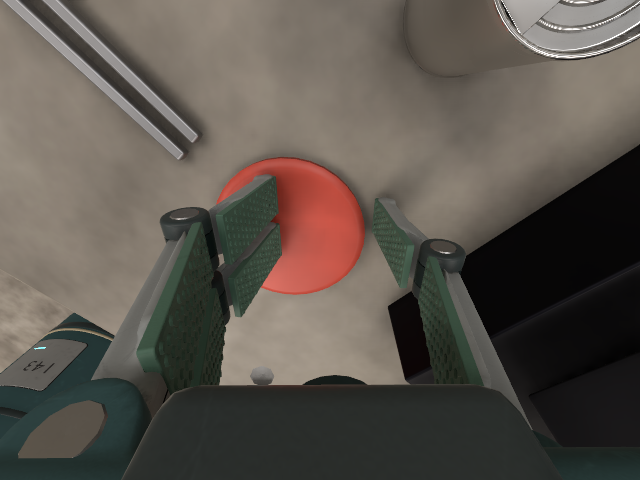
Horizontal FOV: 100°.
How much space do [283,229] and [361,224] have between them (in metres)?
0.056

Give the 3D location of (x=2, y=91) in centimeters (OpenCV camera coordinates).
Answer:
(-19.9, -9.3, 17.0)

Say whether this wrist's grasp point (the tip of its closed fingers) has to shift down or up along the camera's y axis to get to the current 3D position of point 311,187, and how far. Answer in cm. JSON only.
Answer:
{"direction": "up", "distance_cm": 2.7}

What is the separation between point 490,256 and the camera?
188 millimetres

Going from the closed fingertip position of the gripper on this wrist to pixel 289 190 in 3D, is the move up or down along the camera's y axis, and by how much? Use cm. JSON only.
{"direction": "up", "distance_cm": 2.6}

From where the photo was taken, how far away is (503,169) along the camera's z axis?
0.576 ft

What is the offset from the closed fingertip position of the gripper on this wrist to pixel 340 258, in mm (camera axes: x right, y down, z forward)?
(15, 22, 29)

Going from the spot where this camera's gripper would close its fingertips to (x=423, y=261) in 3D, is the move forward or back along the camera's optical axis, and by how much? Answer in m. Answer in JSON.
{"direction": "back", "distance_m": 0.050}

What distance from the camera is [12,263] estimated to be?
234 millimetres

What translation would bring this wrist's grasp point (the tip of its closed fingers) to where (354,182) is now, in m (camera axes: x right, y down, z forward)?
(0.023, -0.032, 0.009)

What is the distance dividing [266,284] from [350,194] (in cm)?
10.0

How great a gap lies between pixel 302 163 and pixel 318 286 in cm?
9.8

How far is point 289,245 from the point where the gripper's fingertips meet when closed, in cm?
3.7

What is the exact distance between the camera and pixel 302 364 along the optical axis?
27.7 centimetres

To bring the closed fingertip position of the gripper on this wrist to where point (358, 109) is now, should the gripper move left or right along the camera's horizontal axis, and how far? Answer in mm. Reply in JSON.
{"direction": "right", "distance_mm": 22}

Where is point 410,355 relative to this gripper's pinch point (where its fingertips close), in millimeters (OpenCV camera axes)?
(60, 85, 6)

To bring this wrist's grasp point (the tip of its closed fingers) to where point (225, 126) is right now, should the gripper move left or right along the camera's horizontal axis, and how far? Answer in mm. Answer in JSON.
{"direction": "left", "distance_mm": 61}

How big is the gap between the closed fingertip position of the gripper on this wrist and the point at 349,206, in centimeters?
2.6

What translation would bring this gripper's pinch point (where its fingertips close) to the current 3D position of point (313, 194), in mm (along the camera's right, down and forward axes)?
(-5, -23, 7)

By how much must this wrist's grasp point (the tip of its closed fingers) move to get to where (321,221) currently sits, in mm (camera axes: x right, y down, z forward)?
(0, -5, 16)
